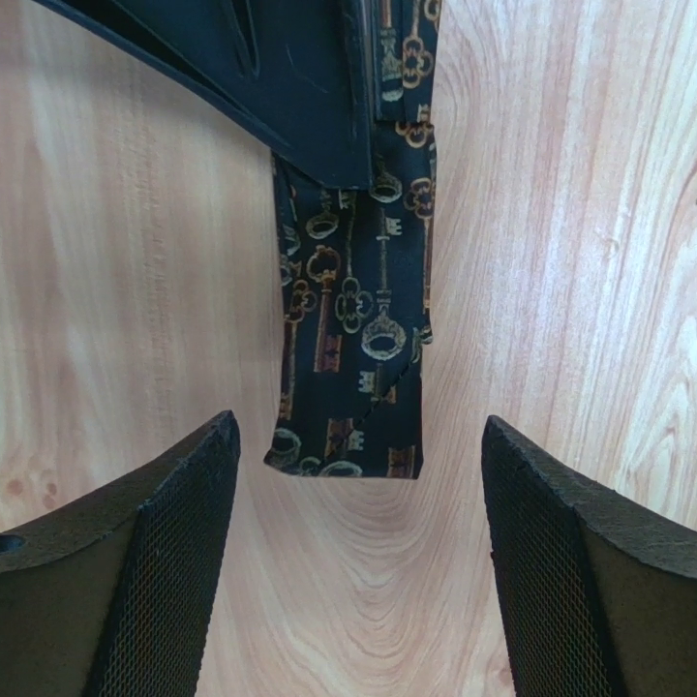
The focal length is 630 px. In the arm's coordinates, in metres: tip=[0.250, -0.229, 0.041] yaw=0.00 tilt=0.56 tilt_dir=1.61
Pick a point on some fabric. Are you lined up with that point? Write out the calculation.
Fabric: at (355, 233)
Spot straight below the gripper: (361, 407)
Offset right in the picture ≈ -0.002 m
Offset up in the picture ≈ 0.045 m
Picture right, in the arm's axes = (cos(yaw), sin(yaw)) = (cos(0.00), sin(0.00)) = (1.000, 0.000)
Picture up, in the arm's axes = (-sin(yaw), cos(yaw)) = (0.000, 1.000)
Move = offset right * picture right + offset up * picture up = -0.002 * (1.000, 0.000) + 0.045 * (0.000, 1.000) = (-0.002, 0.045) m
Target = tip + move = (0.250, -0.229) + (-0.002, 0.045) = (0.248, -0.184) m
Distance to move = sqrt((-0.002)^2 + 0.045^2) = 0.045 m
Lined up (within 0.02 m)? 0.045 >= 0.02, so no
